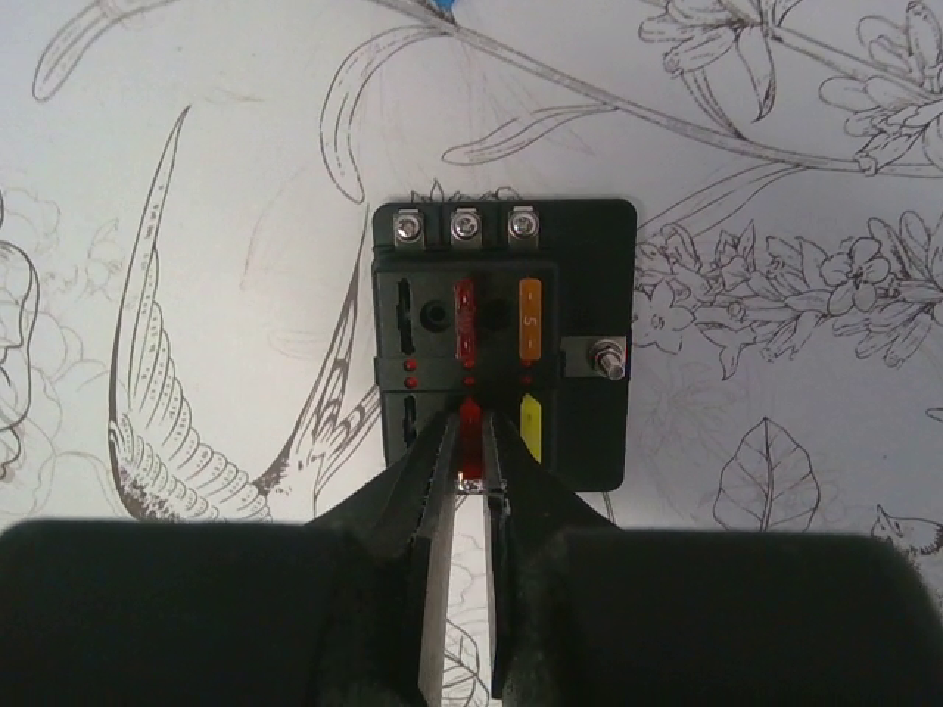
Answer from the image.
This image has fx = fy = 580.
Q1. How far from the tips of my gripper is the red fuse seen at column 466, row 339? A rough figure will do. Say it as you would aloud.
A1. Two centimetres.

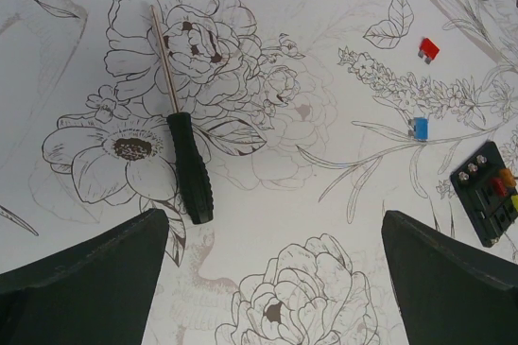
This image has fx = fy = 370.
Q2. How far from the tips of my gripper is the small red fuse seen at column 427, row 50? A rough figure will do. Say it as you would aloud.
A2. Twenty-seven centimetres.

